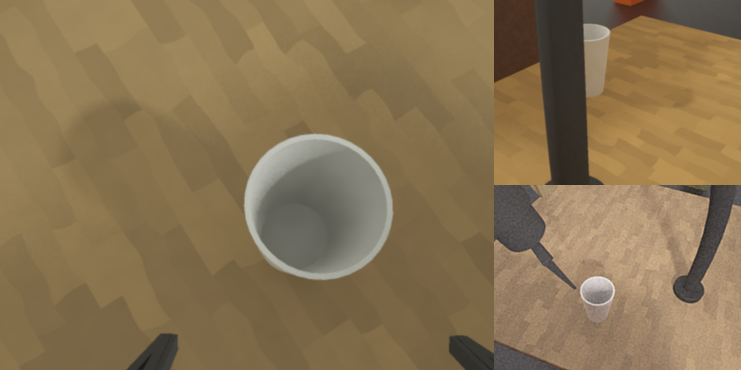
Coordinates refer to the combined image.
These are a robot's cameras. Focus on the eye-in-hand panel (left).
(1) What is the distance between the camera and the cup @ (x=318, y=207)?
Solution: around 35.5 cm
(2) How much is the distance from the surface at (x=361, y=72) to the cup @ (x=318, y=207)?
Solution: around 12.7 cm
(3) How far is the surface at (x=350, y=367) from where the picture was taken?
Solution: around 34.1 cm
